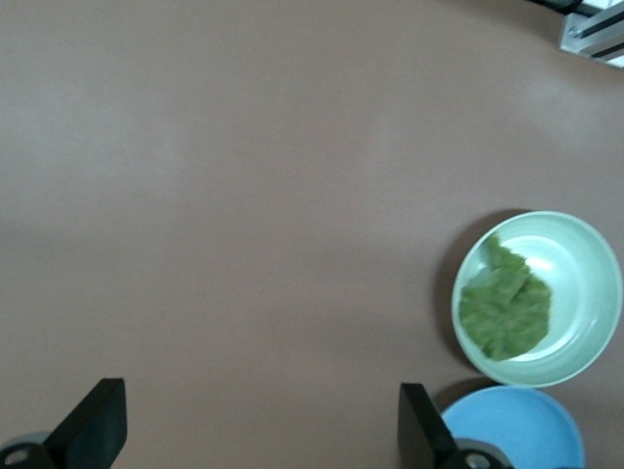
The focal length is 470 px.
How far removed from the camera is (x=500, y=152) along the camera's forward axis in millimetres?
527

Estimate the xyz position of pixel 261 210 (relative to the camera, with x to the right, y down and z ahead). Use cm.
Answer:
(-5.4, -2.6, 49.7)

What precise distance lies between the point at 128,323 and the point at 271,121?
0.263 metres

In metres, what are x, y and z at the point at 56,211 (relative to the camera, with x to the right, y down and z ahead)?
(-0.265, -0.024, 0.469)

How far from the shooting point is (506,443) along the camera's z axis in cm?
55.0

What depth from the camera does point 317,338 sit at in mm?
517

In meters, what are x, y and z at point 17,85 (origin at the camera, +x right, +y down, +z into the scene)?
(-0.299, -0.151, 0.454)

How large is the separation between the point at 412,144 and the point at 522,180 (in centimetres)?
13.5

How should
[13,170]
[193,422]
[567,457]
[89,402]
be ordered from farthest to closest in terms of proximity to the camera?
[567,457] → [193,422] → [13,170] → [89,402]

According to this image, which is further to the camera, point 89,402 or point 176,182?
point 176,182

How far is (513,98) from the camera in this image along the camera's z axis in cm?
52.4

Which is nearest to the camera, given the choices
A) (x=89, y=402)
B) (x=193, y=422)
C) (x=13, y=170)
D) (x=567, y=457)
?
(x=89, y=402)

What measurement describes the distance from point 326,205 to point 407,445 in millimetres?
380

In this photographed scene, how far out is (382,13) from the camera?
1.633 ft

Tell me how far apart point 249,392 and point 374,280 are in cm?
18.6

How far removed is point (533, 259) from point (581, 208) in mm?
85

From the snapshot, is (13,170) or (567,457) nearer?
(13,170)

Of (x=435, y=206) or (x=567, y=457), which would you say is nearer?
(x=435, y=206)

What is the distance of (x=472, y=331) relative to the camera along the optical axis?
1.722 feet

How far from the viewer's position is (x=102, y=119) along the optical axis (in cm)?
46.8

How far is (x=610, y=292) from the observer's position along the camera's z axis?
535 mm

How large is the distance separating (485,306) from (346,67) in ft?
0.993

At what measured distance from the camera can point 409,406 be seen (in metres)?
0.137
